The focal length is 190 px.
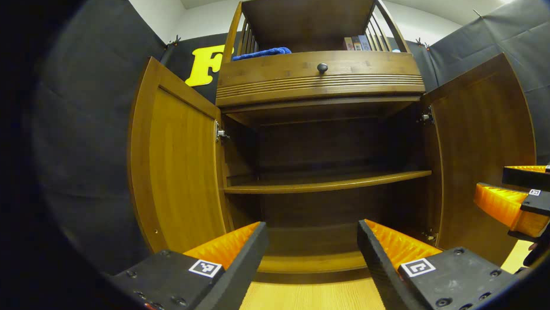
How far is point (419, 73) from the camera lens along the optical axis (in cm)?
36.3

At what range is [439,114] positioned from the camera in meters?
0.299

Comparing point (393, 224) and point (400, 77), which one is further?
point (393, 224)

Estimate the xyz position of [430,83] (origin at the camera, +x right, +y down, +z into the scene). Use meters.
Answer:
(1.081, -0.560, 0.901)

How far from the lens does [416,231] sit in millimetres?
423

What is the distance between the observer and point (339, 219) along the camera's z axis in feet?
2.487

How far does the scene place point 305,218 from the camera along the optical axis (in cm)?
78.3

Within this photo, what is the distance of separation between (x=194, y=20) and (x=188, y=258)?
84.26 inches

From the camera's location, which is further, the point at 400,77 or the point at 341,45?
the point at 341,45

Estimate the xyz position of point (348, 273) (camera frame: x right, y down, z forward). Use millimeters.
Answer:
(181, 395, 409)

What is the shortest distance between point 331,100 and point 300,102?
0.253 ft

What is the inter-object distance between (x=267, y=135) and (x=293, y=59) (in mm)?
434

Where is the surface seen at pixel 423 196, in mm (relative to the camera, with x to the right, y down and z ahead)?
(408, 151, 403)

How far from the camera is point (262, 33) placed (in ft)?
2.572

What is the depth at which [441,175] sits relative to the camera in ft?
1.021

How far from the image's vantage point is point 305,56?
17.50 inches

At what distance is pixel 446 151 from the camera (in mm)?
290

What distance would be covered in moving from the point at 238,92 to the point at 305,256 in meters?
0.589

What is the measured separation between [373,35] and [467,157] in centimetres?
79.9

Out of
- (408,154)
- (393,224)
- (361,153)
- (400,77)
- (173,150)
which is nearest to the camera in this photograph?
(173,150)

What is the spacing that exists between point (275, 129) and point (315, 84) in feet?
1.357

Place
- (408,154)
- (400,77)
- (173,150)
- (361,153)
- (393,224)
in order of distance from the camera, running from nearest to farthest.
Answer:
(173,150), (400,77), (408,154), (393,224), (361,153)
